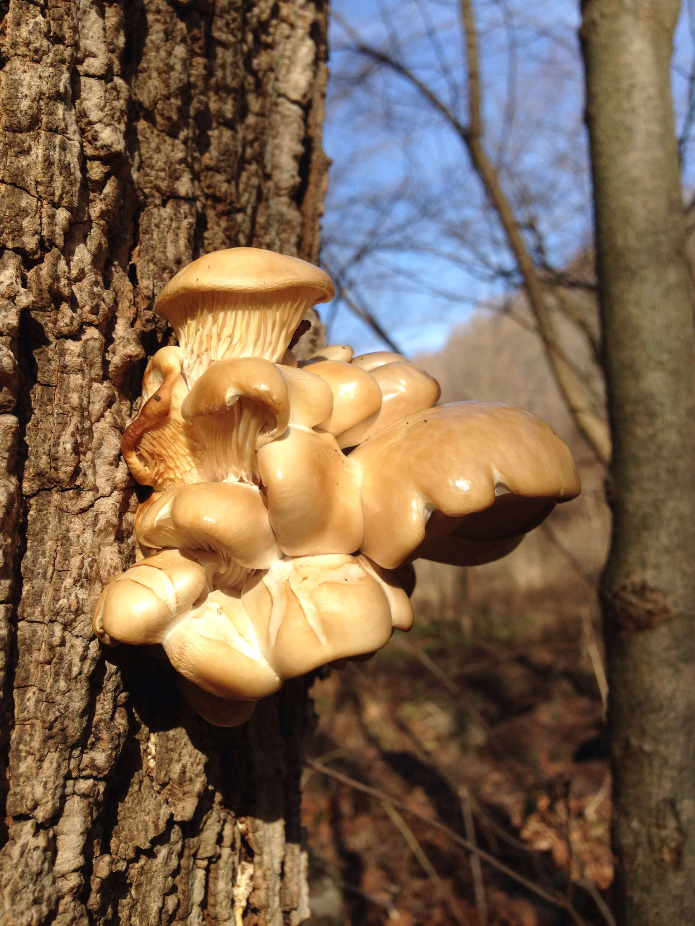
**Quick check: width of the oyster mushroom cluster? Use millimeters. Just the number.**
168

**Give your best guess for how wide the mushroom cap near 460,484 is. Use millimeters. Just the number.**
79

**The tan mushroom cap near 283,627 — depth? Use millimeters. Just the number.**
284

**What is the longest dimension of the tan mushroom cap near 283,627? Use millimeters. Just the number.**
85

